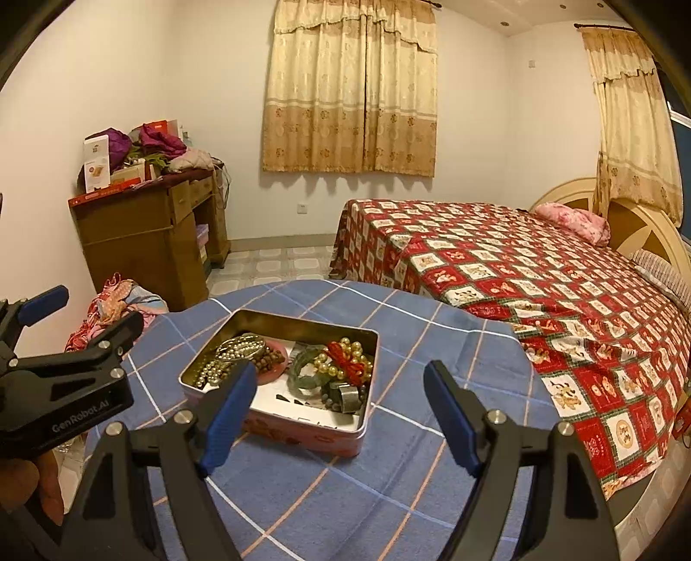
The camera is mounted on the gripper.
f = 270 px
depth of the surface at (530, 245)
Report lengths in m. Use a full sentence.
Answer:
The z-distance from the camera to the surface at (530, 245) is 0.879 m.
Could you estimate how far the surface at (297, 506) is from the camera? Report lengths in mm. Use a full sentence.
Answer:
Looking through the camera, the surface at (297, 506) is about 174 mm away.
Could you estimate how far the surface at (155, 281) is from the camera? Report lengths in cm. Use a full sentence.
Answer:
Along the camera's viewing axis, the surface at (155, 281) is 104.5 cm out.
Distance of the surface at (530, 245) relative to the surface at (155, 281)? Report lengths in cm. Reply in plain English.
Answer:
Straight-line distance, the surface at (155, 281) to the surface at (530, 245): 169.0 cm.
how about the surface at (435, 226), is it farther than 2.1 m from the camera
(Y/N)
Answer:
N
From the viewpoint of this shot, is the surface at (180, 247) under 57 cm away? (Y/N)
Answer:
N
